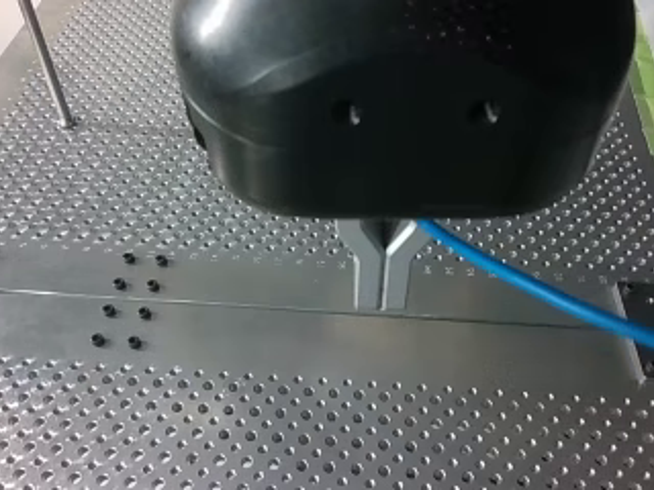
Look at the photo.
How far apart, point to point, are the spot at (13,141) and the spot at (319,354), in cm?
about 43.4 centimetres
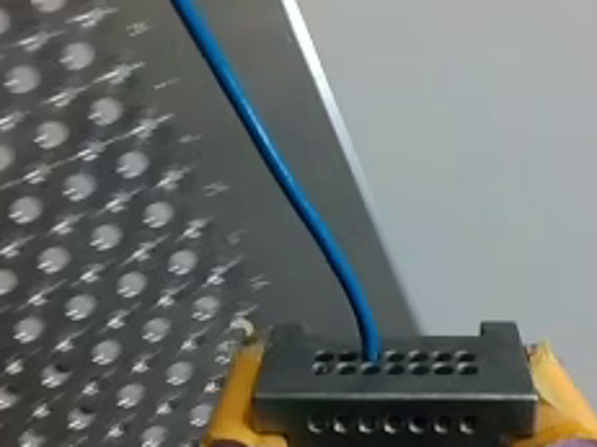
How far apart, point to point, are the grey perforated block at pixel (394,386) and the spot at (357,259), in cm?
about 19.3 centimetres
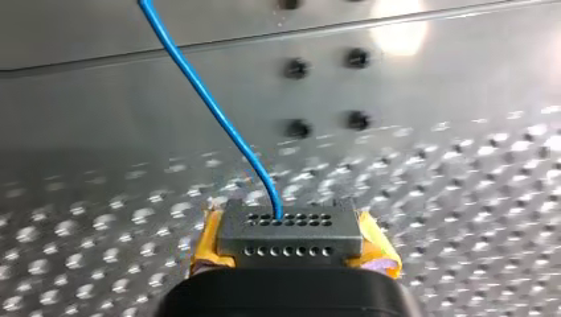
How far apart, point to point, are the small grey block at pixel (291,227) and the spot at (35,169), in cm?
about 15.1 centimetres
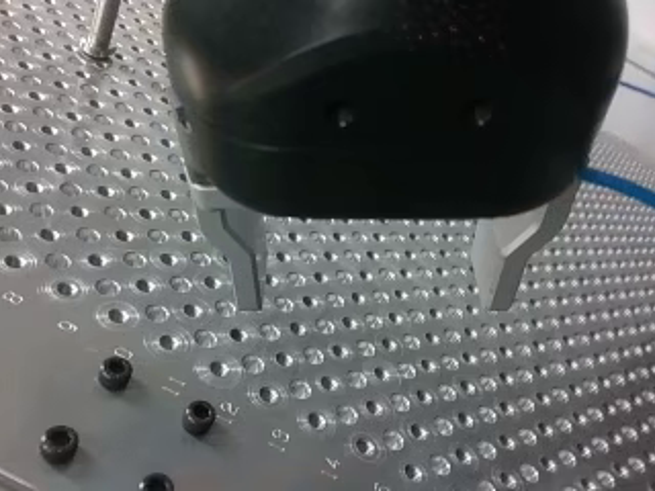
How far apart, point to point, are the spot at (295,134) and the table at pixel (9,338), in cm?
about 15.4 centimetres
